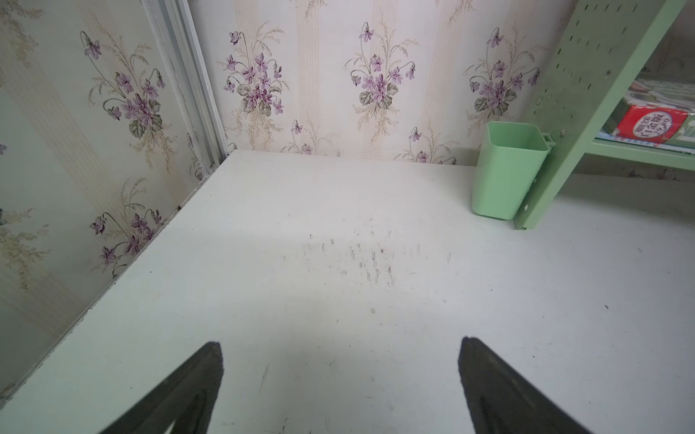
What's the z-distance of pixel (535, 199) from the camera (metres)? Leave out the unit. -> 0.302
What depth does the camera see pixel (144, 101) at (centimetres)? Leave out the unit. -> 35.0
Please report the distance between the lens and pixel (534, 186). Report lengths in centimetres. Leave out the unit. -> 31.2
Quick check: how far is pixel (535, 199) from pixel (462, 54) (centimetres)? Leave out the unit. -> 26.5
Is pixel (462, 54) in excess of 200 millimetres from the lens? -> Yes.
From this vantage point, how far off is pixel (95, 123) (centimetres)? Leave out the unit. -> 28.7
